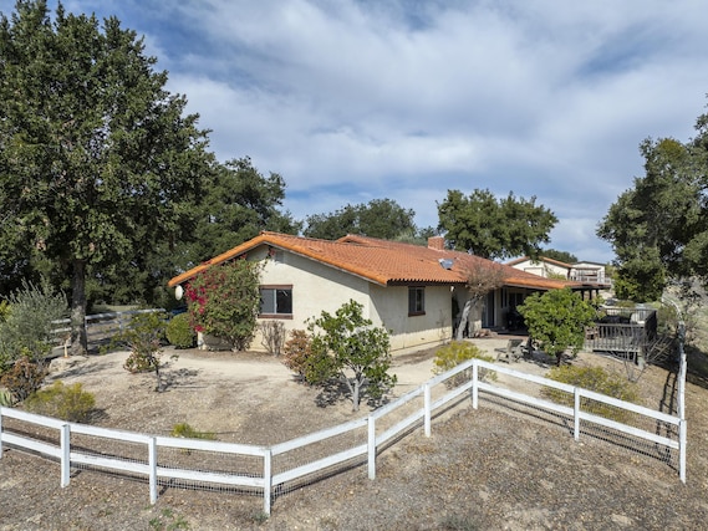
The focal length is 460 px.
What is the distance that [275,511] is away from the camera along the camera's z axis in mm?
5648

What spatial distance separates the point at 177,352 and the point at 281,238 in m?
6.11

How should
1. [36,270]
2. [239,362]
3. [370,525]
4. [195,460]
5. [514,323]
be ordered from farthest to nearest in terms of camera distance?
[36,270], [514,323], [239,362], [195,460], [370,525]

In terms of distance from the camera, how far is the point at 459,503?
6.19m

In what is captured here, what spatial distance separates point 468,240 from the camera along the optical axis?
3972 centimetres

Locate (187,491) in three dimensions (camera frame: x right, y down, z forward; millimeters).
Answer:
(-2239, 3041, 6085)

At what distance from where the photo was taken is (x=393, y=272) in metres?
16.0

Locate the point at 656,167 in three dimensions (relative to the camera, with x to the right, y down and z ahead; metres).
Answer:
(11.67, -3.79, 17.74)

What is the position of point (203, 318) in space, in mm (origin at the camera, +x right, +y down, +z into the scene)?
(-5565, 1980, 16759)

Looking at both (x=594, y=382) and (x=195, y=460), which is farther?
(x=594, y=382)

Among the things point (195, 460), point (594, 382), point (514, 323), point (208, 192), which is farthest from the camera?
point (514, 323)

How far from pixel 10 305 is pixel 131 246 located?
4.68 m

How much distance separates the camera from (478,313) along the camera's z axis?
22.2m

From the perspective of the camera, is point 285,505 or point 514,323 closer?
point 285,505

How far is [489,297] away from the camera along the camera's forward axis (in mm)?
24075

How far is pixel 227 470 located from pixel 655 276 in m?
19.6

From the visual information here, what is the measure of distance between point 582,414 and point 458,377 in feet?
9.73

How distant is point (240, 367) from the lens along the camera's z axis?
47.1 feet

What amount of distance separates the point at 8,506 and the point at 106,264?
14517 millimetres

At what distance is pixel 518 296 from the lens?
86.7 feet

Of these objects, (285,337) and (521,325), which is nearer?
(285,337)

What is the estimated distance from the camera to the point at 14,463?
7182 millimetres

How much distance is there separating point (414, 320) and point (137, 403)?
10288 mm
